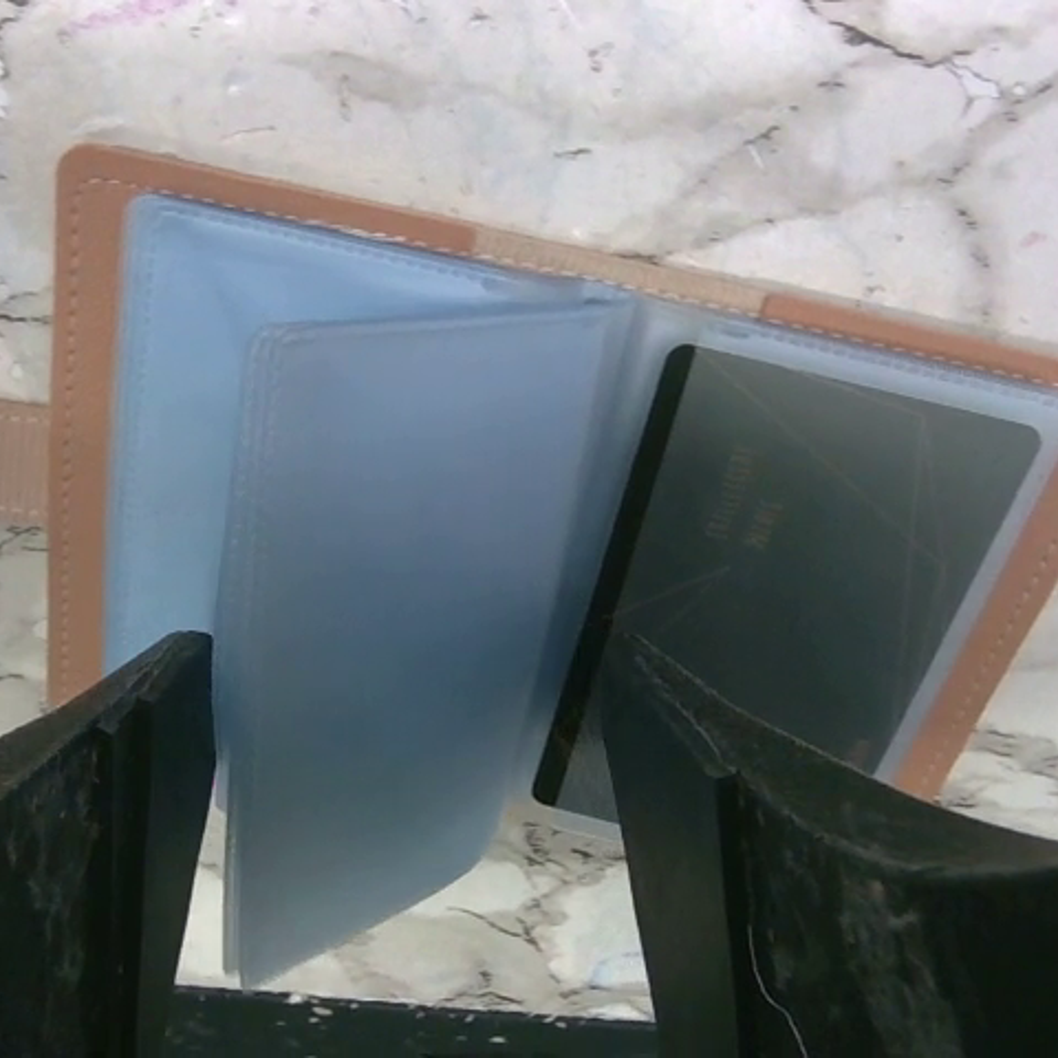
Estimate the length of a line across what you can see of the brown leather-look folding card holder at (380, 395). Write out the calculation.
Physical span ≈ 12.8 cm
Edges: (275, 970), (433, 217)
Apparent span = sqrt((433 - 275)^2 + (970 - 217)^2) = 769 px
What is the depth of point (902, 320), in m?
0.139
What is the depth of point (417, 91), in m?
0.130
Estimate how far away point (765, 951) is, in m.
0.074
